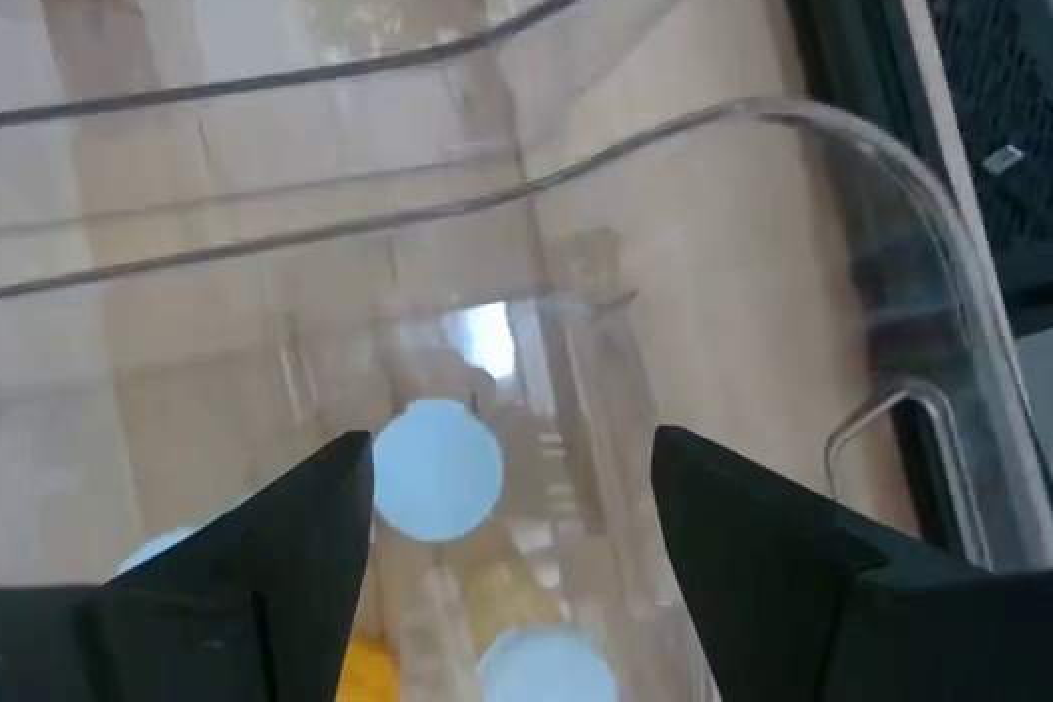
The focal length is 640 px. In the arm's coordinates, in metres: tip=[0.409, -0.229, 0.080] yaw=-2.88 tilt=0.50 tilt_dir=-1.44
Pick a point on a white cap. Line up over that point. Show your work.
White cap: at (438, 454)
Where the gripper would land: (481, 453)
Gap right in the image ≈ -0.008 m
Gap up in the image ≈ 0.000 m
Image right, in the arm's axes = (cos(yaw), sin(yaw)) = (cos(-2.88), sin(-2.88)) = (-0.966, -0.259)
Image up, in the arm's axes = (-sin(yaw), cos(yaw)) = (0.259, -0.966)
Move = gap right × image right + gap up × image up = -0.008 × (-0.966, -0.259) + 0.000 × (0.259, -0.966) = (0.008, 0.002) m
Target = tip + move = (0.409, -0.229) + (0.008, 0.002) = (0.417, -0.227) m
Distance to move = √(0.008² + 0.002²) = 0.008 m
Lined up to begin with (within 0.02 m)? 0.008 < 0.02, so yes
